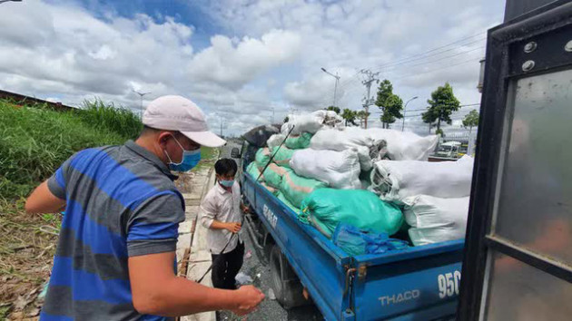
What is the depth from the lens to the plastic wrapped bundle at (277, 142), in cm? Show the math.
Edges: (268, 146), (285, 135)
Physical span across the line of sight: about 33.7 cm
Span in pixels = sqrt((285 - 268)^2 + (146 - 135)^2) = 20 px
Focal length: about 260 px
Distance from the camera = focal length * physical span / span in pixels = 260 * 33.7 / 20 = 438.1 cm
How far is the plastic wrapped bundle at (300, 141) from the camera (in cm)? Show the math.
Edges: (285, 143), (312, 136)
Physical span across the line of sight: about 39.6 cm
Span in pixels = sqrt((312 - 285)^2 + (143 - 136)^2) = 28 px
Distance from the camera = focal length * physical span / span in pixels = 260 * 39.6 / 28 = 367.7 cm
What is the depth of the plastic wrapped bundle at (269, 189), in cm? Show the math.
Edges: (260, 182), (278, 192)
Physical span across the line of sight: about 26.3 cm
Span in pixels = sqrt((278 - 260)^2 + (192 - 182)^2) = 21 px
Distance from the camera = focal length * physical span / span in pixels = 260 * 26.3 / 21 = 325.6 cm
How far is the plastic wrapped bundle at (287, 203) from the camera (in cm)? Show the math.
Edges: (276, 192), (299, 213)
Physical span across the line of sight: about 34.0 cm
Span in pixels = sqrt((299 - 276)^2 + (213 - 192)^2) = 31 px
Distance from the camera = focal length * physical span / span in pixels = 260 * 34.0 / 31 = 285.2 cm
